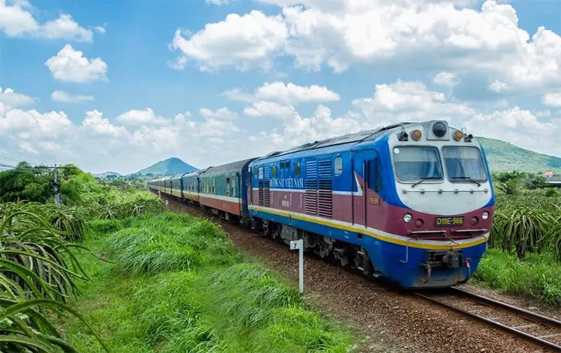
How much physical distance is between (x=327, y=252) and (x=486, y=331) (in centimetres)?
539

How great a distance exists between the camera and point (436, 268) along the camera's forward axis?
8492 millimetres

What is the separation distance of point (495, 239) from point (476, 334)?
7004 millimetres

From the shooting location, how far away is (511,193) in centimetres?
3647

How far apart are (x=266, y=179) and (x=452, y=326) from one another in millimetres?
10415

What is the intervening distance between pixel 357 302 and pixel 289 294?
134 centimetres

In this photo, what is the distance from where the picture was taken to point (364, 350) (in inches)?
245

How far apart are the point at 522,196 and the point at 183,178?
87.6 ft

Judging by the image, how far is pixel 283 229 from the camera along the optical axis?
15.3 meters

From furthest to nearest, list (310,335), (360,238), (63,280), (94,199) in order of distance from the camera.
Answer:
(94,199) → (360,238) → (310,335) → (63,280)

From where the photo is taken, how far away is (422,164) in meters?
8.61

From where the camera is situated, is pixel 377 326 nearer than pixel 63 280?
No

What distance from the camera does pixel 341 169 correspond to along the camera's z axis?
10195 millimetres

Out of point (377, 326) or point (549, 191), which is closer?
point (377, 326)

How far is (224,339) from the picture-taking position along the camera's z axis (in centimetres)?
645

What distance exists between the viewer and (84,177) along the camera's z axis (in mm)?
53000

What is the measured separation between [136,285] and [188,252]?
1.68m

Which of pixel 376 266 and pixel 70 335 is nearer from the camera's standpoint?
pixel 70 335

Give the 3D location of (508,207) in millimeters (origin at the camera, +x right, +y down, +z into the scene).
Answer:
(7247, 990, 15508)

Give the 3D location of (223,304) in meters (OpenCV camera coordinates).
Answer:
(-0.91, 2.04, 7.77)

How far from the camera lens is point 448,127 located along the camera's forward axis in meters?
8.93

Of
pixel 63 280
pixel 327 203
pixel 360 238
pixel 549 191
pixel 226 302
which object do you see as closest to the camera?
pixel 63 280

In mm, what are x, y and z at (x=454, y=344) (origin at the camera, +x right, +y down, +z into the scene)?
(2222, 2142, 6234)
